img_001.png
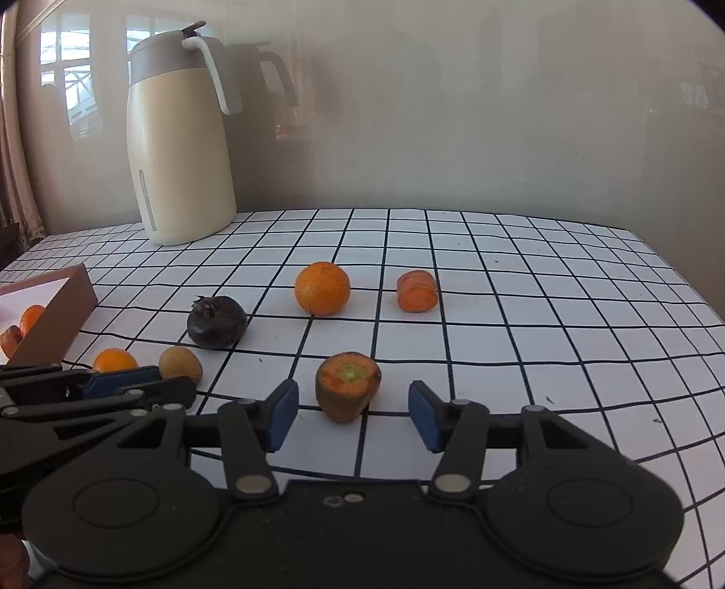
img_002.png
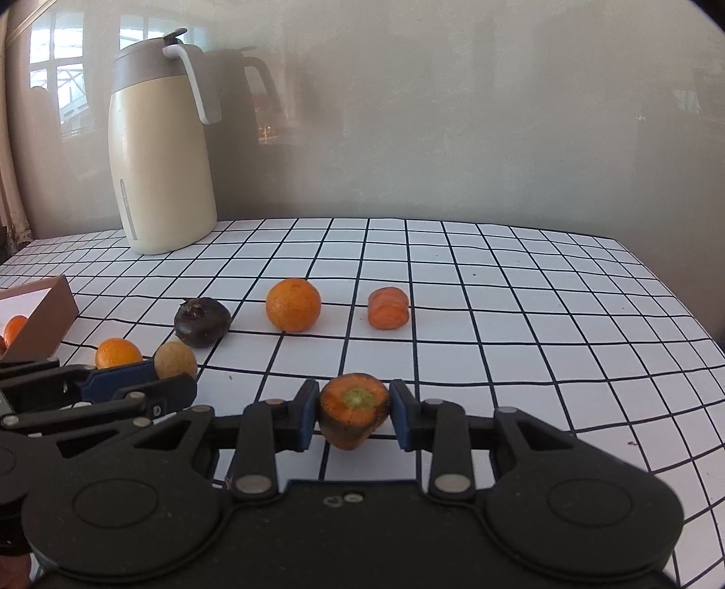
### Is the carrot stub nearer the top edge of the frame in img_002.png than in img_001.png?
no

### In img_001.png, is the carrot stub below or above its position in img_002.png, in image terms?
above

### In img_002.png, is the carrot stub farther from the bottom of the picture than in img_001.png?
no

